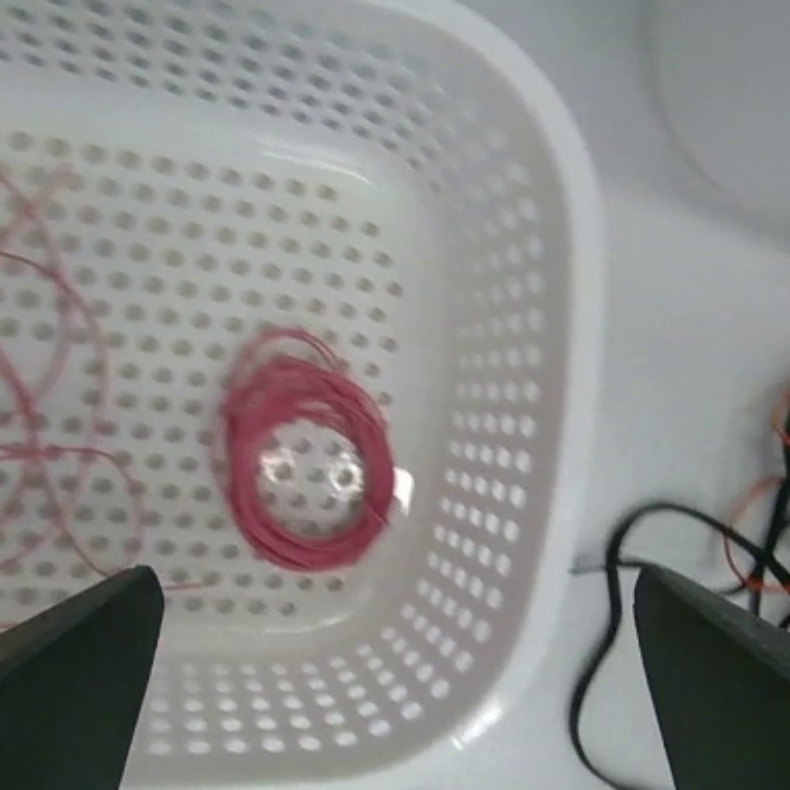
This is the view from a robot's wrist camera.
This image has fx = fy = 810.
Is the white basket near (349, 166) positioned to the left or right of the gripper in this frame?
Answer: I'm going with left.
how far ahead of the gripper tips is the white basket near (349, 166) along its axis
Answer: The white basket near (349, 166): 209 mm.
